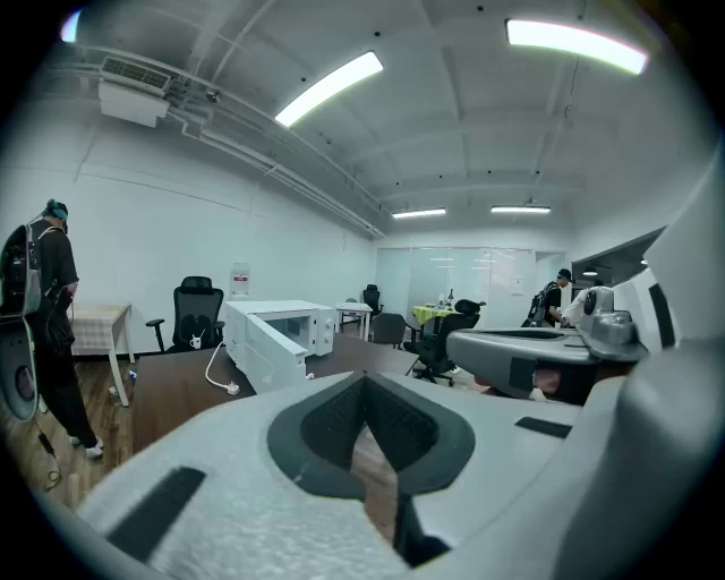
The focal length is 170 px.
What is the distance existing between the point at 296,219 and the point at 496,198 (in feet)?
15.61

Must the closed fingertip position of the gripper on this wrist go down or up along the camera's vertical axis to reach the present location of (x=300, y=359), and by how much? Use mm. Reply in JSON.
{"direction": "down", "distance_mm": 91}

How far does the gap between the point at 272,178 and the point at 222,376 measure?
10.483ft

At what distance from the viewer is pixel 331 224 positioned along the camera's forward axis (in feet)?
12.78

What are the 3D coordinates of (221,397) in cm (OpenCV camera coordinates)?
(-46.3, 35.9, 40.7)

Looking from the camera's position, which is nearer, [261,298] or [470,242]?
[261,298]

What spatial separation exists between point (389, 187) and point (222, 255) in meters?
3.95

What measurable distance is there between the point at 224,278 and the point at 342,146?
3.11 metres

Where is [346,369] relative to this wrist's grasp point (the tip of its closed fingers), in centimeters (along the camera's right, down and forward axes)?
(-8.5, 32.4, 62.5)

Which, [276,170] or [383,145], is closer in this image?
[276,170]

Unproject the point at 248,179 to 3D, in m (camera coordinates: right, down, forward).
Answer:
(-1.823, -1.728, 2.165)

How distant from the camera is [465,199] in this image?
3788 millimetres

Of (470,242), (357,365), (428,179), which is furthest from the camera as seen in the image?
(470,242)

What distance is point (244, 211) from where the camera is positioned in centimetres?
220.3

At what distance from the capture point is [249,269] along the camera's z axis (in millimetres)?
2262

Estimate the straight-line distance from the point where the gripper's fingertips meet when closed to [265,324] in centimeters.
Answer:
44.5

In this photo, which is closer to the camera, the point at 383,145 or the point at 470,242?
the point at 383,145

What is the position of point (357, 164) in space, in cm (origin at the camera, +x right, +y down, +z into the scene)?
(-12.2, -272.3, 331.5)

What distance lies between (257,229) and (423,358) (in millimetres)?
2991

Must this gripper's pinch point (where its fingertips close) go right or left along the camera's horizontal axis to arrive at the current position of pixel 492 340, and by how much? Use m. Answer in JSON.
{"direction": "right", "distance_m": 0.087}

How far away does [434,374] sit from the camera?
6.105 feet

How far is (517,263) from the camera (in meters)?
3.32

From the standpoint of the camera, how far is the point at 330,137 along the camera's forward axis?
250.1cm

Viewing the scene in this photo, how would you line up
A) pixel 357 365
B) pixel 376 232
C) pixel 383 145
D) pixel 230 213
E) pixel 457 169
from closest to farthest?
pixel 357 365 → pixel 230 213 → pixel 383 145 → pixel 457 169 → pixel 376 232

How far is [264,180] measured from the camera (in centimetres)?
239.7

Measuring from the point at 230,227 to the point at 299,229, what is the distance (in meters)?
1.32

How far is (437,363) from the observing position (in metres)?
1.58
